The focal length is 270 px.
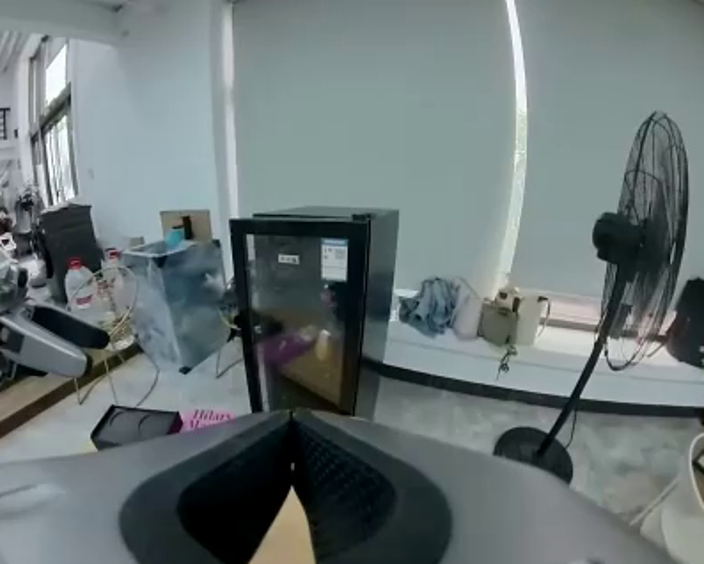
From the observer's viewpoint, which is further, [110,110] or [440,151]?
[110,110]

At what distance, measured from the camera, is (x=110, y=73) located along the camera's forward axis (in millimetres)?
1433

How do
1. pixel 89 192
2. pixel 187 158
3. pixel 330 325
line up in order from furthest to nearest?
pixel 89 192 → pixel 187 158 → pixel 330 325

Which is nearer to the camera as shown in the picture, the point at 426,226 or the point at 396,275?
the point at 426,226

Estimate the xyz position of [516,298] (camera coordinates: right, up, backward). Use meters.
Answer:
(0.860, -0.086, -1.350)

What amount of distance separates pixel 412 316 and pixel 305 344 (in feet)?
2.736

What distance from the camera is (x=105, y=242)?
211.4cm

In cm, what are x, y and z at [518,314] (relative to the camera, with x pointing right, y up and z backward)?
(86.9, -16.6, -134.4)

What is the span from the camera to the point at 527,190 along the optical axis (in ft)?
4.297

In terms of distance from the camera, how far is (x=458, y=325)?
1426mm

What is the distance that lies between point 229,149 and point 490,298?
1892 mm

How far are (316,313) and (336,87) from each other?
135.4 centimetres

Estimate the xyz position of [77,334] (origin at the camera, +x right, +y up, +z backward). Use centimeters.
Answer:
(-31.1, -6.4, -20.6)

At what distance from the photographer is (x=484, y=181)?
4.485 ft

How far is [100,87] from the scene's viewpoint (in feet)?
4.959

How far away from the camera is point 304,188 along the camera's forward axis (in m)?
1.622

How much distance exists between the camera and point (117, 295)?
1.349 metres

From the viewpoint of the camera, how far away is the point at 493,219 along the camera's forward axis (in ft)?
4.664

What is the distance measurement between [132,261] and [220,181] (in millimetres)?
780

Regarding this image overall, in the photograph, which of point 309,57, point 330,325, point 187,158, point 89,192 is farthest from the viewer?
point 89,192

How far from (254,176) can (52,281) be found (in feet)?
7.155

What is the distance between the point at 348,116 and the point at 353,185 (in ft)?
1.316

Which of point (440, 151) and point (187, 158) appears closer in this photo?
point (440, 151)
